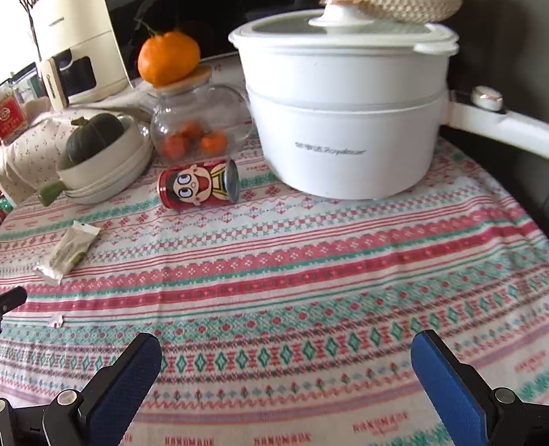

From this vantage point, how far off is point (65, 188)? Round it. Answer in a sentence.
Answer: From where the picture was taken, point (65, 188) is about 37 cm away.
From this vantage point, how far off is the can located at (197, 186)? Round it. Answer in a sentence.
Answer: The can located at (197, 186) appears at a camera distance of 32 cm.
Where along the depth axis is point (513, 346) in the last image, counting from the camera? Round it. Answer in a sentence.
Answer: From where the picture was taken, point (513, 346) in the last image is about 17 cm away.
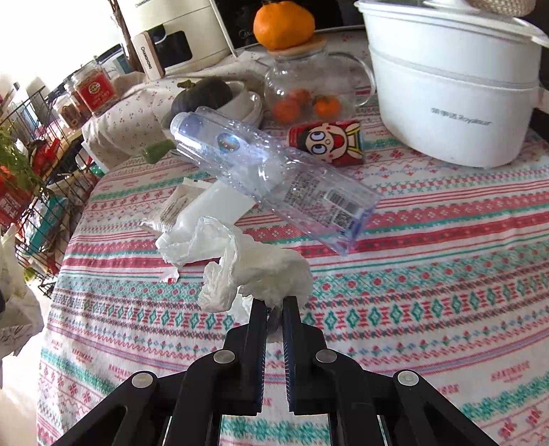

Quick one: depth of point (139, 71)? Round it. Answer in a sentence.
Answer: In this image, the depth of point (139, 71) is roughly 59 cm.
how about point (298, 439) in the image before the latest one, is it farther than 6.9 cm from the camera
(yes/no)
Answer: yes
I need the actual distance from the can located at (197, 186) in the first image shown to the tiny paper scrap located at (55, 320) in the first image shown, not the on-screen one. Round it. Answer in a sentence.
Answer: From the can located at (197, 186) in the first image shown to the tiny paper scrap located at (55, 320) in the first image shown it is 23 cm.
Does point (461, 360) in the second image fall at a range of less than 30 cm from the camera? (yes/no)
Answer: yes
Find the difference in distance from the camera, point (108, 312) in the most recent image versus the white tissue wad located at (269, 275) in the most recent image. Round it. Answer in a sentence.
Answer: Point (108, 312) in the most recent image is farther from the camera than the white tissue wad located at (269, 275) in the most recent image by 16 cm.
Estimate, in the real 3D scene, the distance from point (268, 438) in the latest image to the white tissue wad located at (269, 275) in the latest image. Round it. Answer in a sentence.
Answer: The estimated distance from the white tissue wad located at (269, 275) in the latest image to point (268, 438) in the latest image is 15 cm.
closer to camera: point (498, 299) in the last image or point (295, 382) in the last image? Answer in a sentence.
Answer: Out of point (498, 299) in the last image and point (295, 382) in the last image, closest to the camera is point (295, 382) in the last image.
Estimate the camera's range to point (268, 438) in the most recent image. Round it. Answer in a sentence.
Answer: From where the picture was taken, point (268, 438) in the most recent image is about 15 cm away.
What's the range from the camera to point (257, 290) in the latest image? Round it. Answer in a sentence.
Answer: In camera coordinates, point (257, 290) in the latest image has a depth of 10 cm.
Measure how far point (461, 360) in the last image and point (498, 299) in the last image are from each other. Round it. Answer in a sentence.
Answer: The estimated distance from point (498, 299) in the last image to point (461, 360) in the last image is 7 cm.
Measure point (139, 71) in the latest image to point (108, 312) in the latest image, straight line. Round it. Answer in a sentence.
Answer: The distance separating point (139, 71) in the latest image and point (108, 312) in the latest image is roughly 65 cm.
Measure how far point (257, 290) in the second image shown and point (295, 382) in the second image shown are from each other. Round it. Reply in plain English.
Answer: Straight-line distance, point (257, 290) in the second image shown to point (295, 382) in the second image shown: 4 cm.
